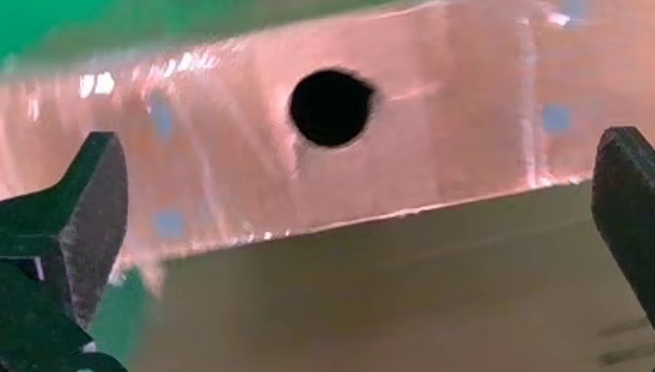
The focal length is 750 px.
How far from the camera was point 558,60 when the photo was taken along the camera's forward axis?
18.4cm

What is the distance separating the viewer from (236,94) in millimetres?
186

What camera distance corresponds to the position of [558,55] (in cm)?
18.3

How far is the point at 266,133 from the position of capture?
0.624ft

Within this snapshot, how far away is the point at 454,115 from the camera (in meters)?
0.188

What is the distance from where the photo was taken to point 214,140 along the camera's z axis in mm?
191
